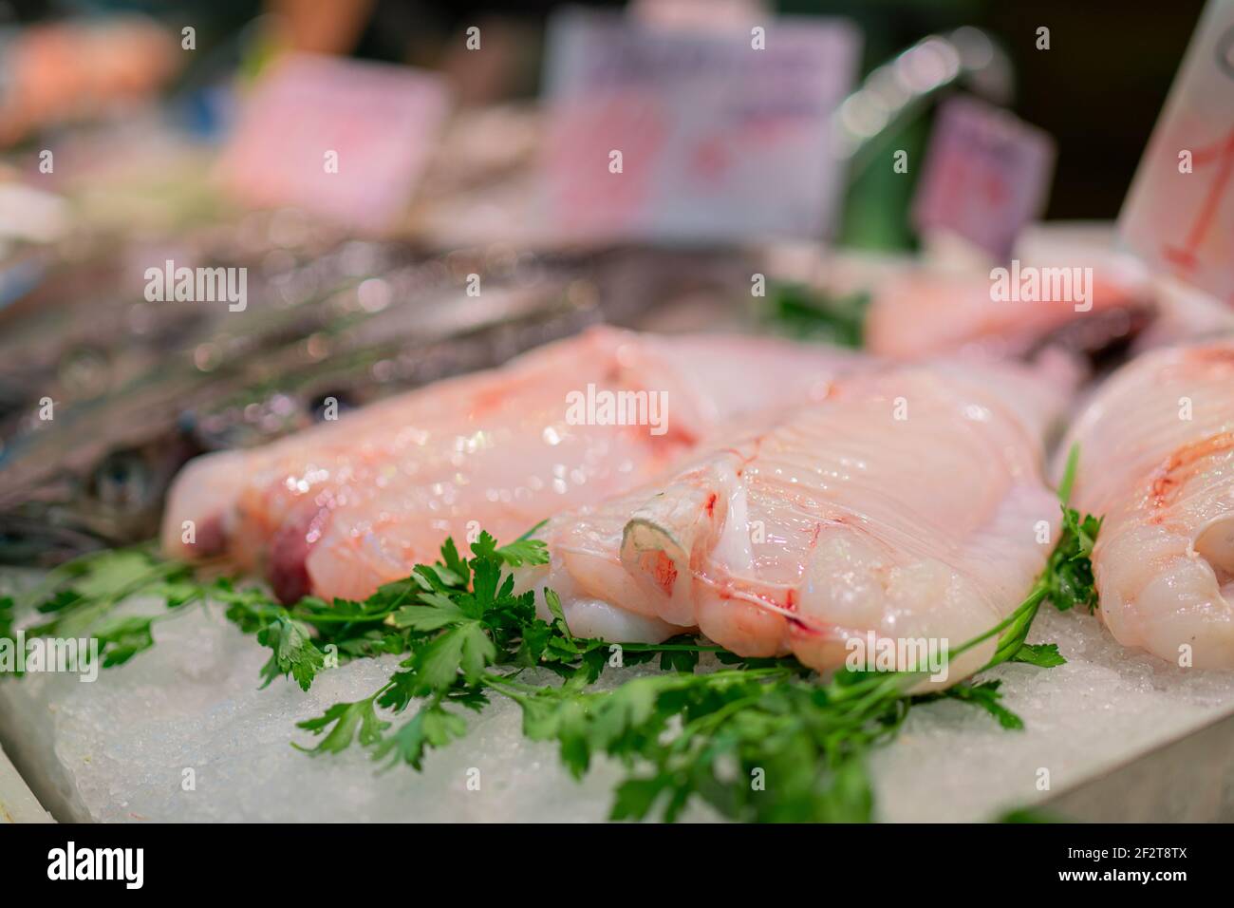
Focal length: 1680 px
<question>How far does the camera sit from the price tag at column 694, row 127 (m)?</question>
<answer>0.774m.</answer>
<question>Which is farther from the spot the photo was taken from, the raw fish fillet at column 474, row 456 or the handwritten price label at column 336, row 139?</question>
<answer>The handwritten price label.</answer>
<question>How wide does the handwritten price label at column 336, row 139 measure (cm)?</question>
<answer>12.2cm.</answer>
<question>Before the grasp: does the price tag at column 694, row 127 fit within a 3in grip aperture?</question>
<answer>No.</answer>
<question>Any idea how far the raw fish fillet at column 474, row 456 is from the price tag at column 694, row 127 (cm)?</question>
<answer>28.6cm.</answer>
